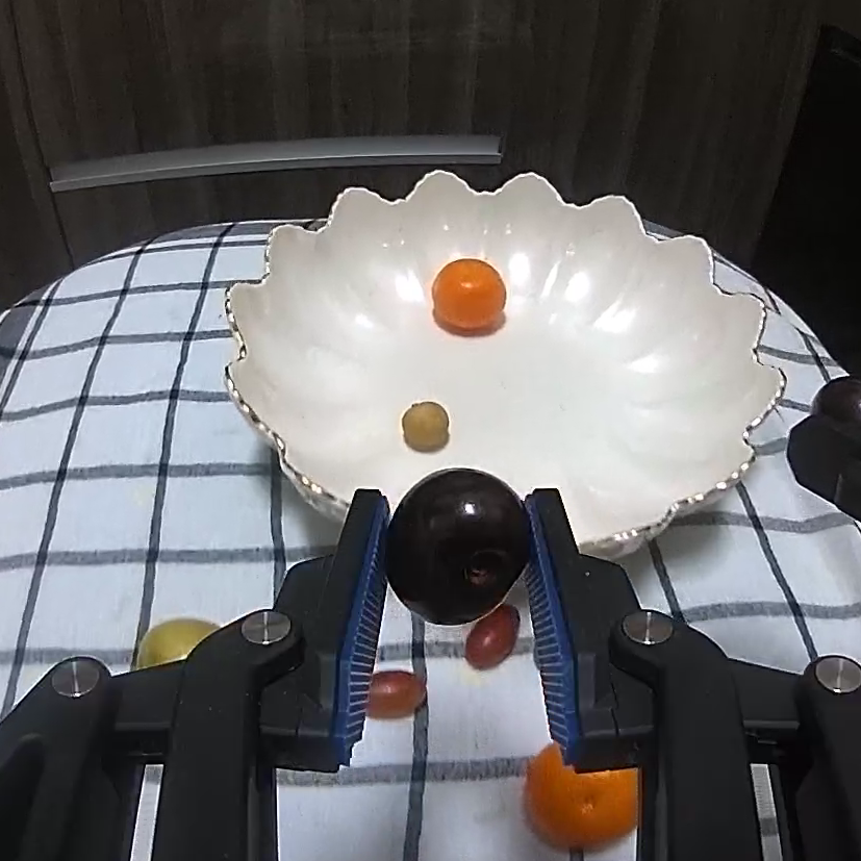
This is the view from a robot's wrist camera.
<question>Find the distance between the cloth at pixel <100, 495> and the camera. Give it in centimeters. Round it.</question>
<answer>29 centimeters</answer>
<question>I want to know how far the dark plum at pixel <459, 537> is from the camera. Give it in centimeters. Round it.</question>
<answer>10 centimeters</answer>
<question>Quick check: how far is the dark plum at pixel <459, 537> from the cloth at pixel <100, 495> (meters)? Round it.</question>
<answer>0.26 meters</answer>
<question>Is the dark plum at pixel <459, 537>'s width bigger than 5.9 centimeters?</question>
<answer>no</answer>
